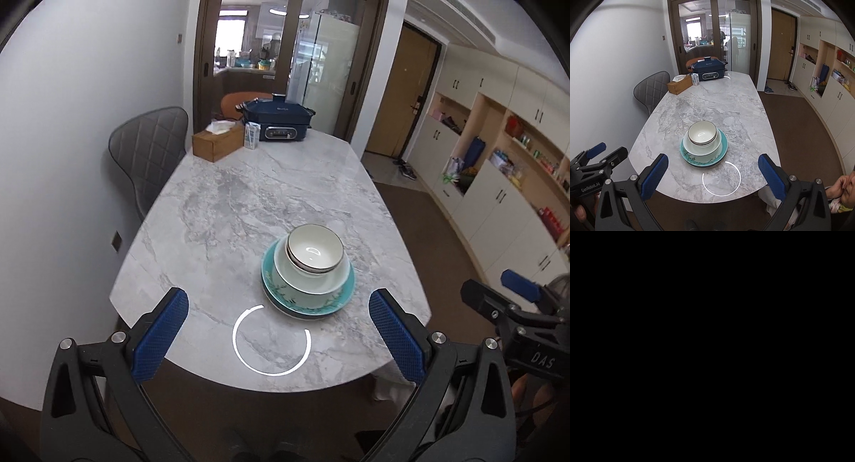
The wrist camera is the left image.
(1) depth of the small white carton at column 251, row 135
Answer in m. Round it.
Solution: Close to 0.88 meters.
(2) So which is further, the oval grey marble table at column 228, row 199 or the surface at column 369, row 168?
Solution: I'd go with the surface at column 369, row 168.
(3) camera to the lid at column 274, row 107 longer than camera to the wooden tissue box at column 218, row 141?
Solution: yes
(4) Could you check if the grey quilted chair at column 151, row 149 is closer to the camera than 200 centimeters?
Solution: yes
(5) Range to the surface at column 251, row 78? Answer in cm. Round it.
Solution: 173 centimeters.
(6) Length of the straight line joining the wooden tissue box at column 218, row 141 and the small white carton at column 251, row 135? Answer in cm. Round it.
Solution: Somewhere around 17 centimeters.
